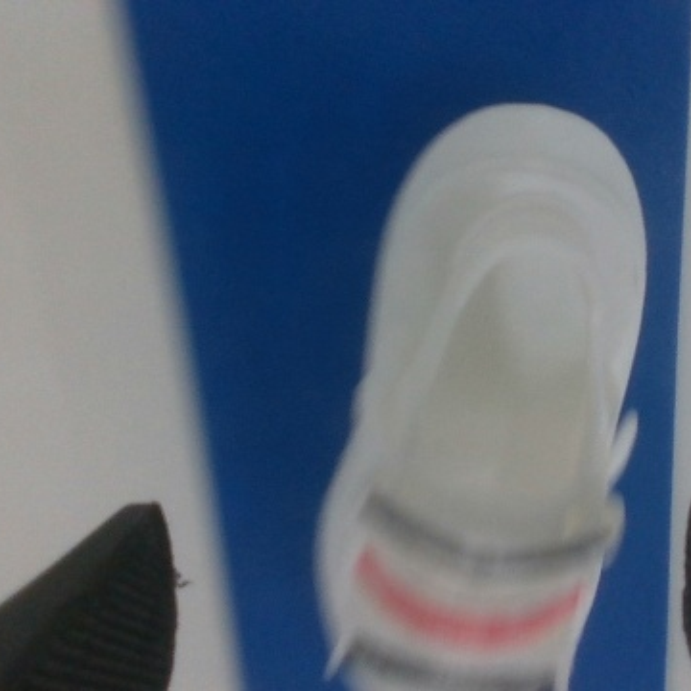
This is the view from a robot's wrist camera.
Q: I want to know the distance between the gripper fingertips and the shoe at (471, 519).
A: 6.7 cm
